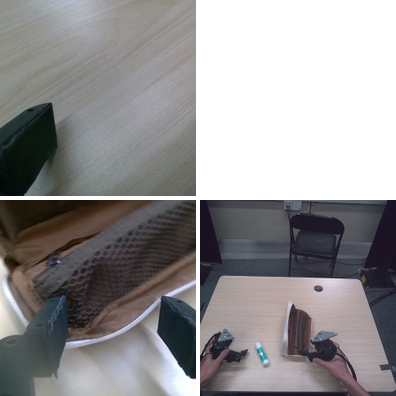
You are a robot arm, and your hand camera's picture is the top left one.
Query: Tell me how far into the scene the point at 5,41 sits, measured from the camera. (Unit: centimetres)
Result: roughly 14.4 centimeters
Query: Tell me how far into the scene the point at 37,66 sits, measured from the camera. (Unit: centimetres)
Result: roughly 12.9 centimeters
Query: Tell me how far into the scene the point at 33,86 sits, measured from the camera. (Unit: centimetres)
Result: roughly 12.2 centimeters
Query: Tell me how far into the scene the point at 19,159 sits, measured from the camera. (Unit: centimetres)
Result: roughly 6.4 centimeters
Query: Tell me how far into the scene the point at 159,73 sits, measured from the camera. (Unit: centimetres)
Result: roughly 11.5 centimeters
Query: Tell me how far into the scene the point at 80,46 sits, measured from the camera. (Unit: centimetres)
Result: roughly 13.3 centimeters
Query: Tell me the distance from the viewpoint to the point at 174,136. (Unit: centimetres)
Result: roughly 9.5 centimeters
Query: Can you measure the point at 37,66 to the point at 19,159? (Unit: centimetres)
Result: roughly 7.9 centimeters
